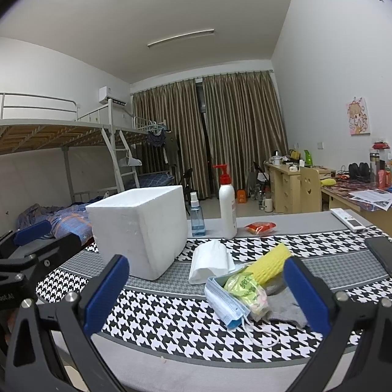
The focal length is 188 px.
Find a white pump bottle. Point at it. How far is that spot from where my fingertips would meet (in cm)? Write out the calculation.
Where the fingertips would meet: at (207, 254), depth ≈ 12.9 cm
White pump bottle: at (228, 205), depth ≈ 48.1 cm
Ahead = object depth - fingertip depth = 48.1 - 12.9 = 35.2 cm
Right of the fingertips ≈ 5.6 cm
Down from the fingertips ≈ -3.0 cm
Straight-line distance = √(ahead² + right² + down²) = √(35.2² + 5.6² + (-3.0)²) = 35.8 cm
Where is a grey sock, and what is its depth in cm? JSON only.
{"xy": [286, 308], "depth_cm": 22.5}
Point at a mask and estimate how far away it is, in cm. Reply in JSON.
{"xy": [223, 304], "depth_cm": 24.5}
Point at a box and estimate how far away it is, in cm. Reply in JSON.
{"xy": [141, 229], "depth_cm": 31.8}
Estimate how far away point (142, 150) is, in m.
4.11
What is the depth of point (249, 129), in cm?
362.8
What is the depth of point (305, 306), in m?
0.07
